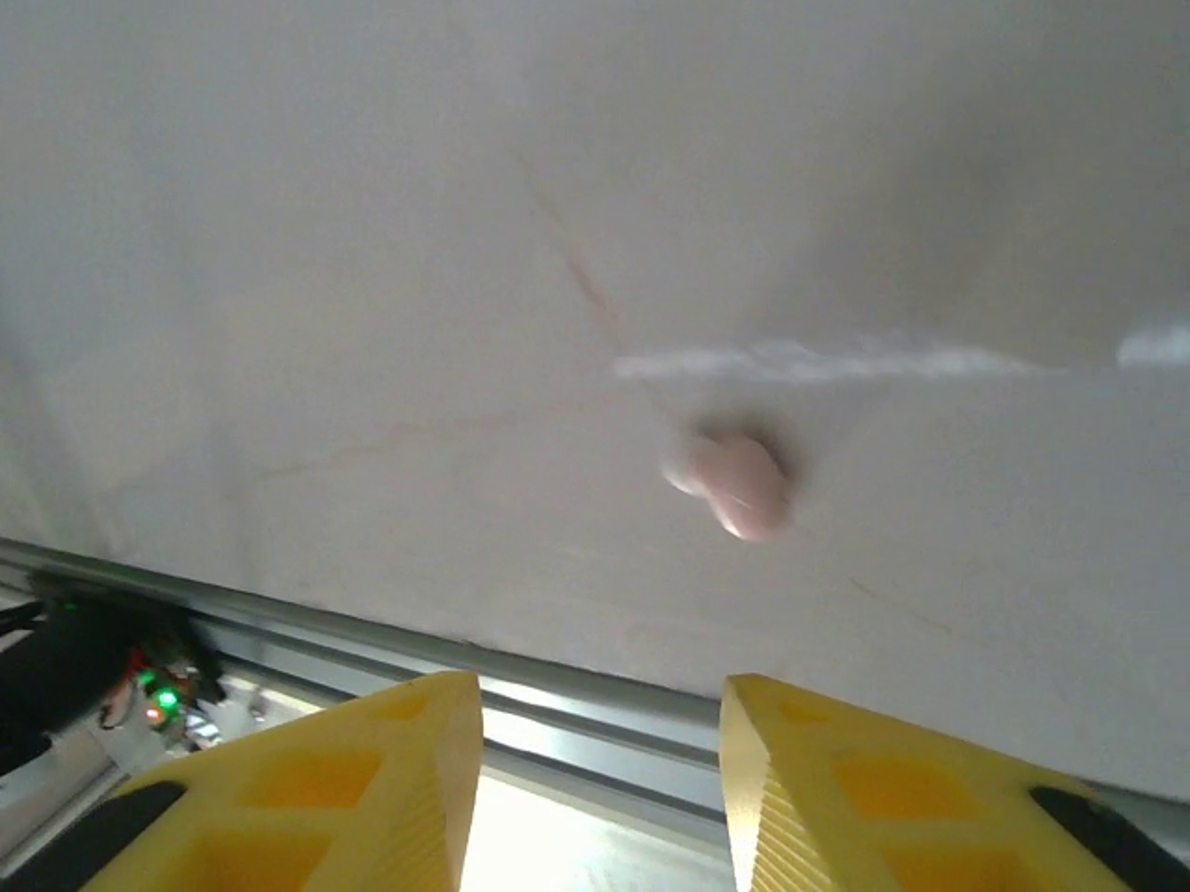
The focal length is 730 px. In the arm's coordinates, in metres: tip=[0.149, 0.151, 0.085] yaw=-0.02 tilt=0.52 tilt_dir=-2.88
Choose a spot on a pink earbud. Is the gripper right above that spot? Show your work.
Pink earbud: at (735, 484)
Where the gripper would land: (775, 434)
Error right in the image ~ -0.005 m
Error up in the image ~ -0.010 m
Image right, in the arm's axes = (cos(yaw), sin(yaw)) = (cos(-0.02), sin(-0.02)) = (1.000, -0.020)
Image up, in the arm's axes = (-sin(yaw), cos(yaw)) = (0.020, 1.000)
Move = error right * image right + error up * image up = -0.005 * (1.000, -0.020) + (-0.010) * (0.020, 1.000) = (-0.005, -0.010) m
Goal = tip + move = (0.149, 0.151) + (-0.005, -0.010) = (0.144, 0.141) m
Distance to move = sqrt((-0.005)**2 + (-0.010)**2) = 0.011 m
Lined up (within 0.02 m)? 0.011 < 0.02, so yes
